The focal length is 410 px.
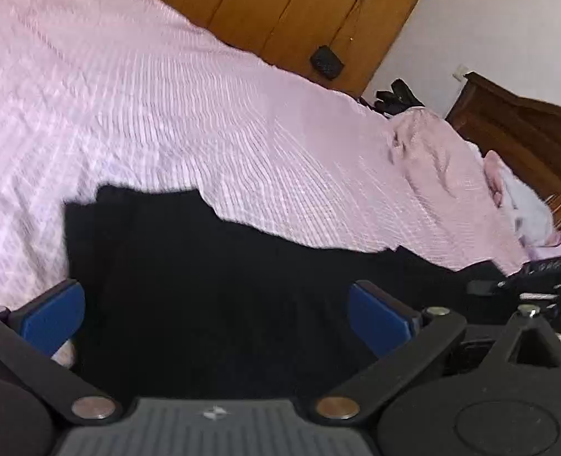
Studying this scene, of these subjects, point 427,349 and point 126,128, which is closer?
point 427,349

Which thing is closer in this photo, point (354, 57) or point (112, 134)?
point (112, 134)

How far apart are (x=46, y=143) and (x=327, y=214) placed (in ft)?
1.23

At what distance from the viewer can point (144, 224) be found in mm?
329

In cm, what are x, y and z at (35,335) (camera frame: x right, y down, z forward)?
(-6.4, 3.0, 9.5)

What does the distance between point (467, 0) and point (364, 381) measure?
3.35 m

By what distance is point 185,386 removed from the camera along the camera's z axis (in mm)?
240

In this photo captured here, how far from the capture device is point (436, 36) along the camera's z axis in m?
2.80

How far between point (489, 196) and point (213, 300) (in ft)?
4.28

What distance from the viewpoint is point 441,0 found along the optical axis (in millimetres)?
2811

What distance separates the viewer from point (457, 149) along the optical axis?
148.8 cm

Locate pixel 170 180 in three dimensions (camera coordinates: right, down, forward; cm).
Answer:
(-11.5, -4.9, 42.6)

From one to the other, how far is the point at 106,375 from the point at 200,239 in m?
0.17

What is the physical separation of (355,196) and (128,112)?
1.293 feet

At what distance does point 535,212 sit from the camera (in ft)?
4.68

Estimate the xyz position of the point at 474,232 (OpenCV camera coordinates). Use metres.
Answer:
(0.494, 0.020, 0.976)

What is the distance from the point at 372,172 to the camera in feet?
2.90

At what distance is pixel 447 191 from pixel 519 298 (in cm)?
87.5

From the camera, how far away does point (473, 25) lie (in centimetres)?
250.4

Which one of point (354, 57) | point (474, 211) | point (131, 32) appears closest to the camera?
point (131, 32)

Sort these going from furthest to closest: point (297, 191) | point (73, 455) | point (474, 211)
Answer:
point (474, 211) → point (297, 191) → point (73, 455)

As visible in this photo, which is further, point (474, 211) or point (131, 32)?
point (474, 211)

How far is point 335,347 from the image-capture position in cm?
36.0
